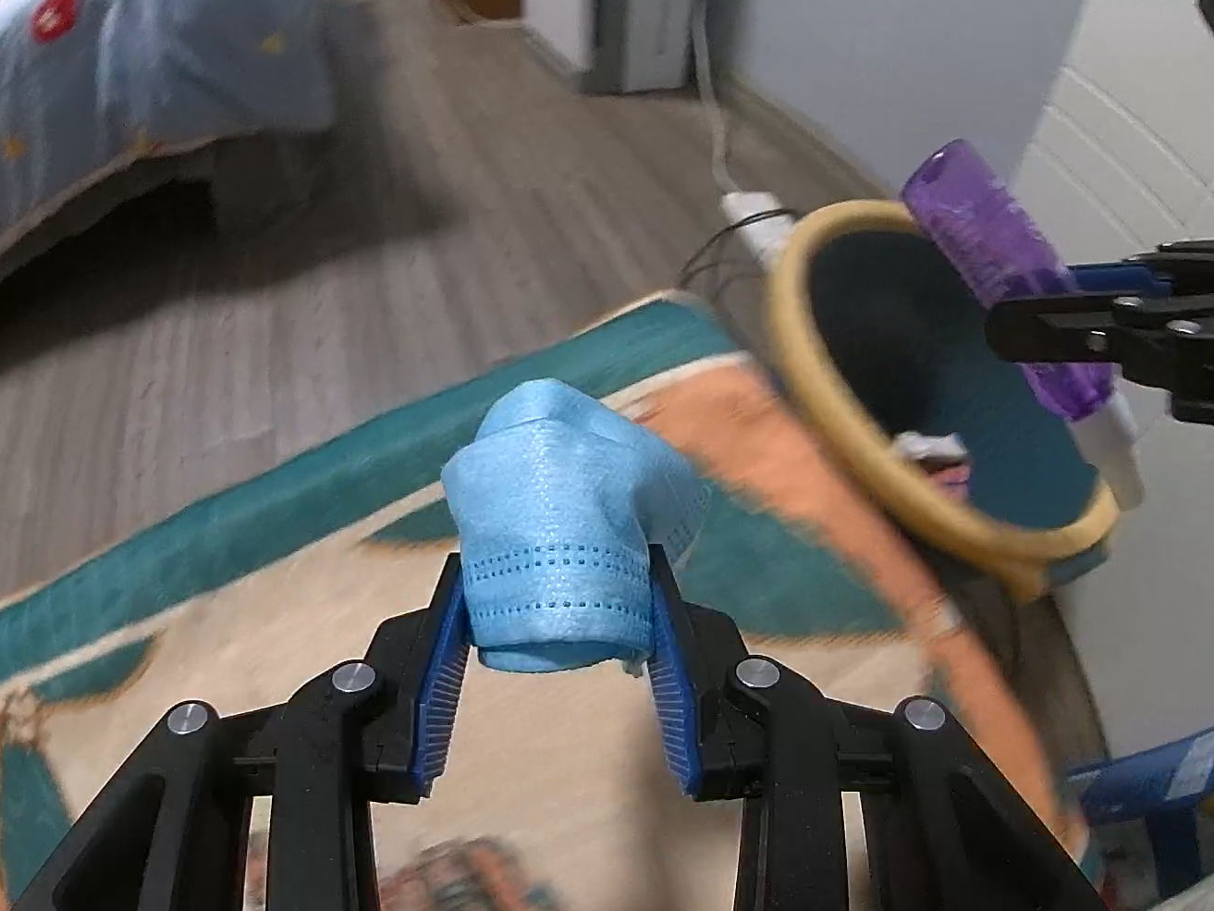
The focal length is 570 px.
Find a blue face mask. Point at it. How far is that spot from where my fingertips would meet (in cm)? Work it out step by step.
Where the fingertips would meet: at (559, 576), depth ≈ 13.1 cm
Blue face mask: at (560, 490), depth ≈ 10.3 cm
Forward = object depth - fingertip depth = 10.3 - 13.1 = -2.8 cm
Right of the fingertips ≈ 0.0 cm
Down from the fingertips ≈ -2.3 cm
Straight-line distance = sqrt(forward^2 + right^2 + down^2) = sqrt((-2.8)^2 + 0.0^2 + (-2.3)^2) = 3.6 cm
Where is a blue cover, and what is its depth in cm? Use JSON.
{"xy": [170, 31], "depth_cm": 41.3}
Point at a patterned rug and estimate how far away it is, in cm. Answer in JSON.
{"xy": [556, 879], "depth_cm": 15.5}
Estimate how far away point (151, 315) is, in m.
0.63
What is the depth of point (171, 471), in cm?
50.3
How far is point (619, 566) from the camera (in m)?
0.10
